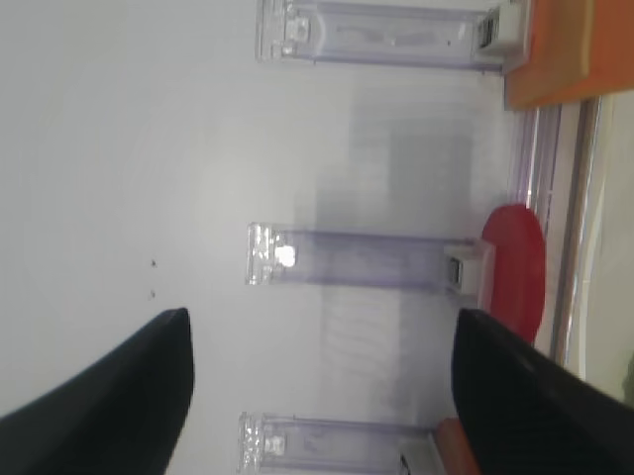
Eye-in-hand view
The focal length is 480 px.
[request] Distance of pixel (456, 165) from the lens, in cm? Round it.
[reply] It's 32 cm away.
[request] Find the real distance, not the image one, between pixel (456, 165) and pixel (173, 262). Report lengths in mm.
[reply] It comes to 198 mm.
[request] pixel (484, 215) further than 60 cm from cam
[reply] No.
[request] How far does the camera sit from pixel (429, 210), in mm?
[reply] Approximately 319 mm.
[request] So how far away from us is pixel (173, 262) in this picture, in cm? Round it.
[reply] The camera is 33 cm from pixel (173, 262).
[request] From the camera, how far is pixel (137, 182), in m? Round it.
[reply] Its depth is about 0.32 m.
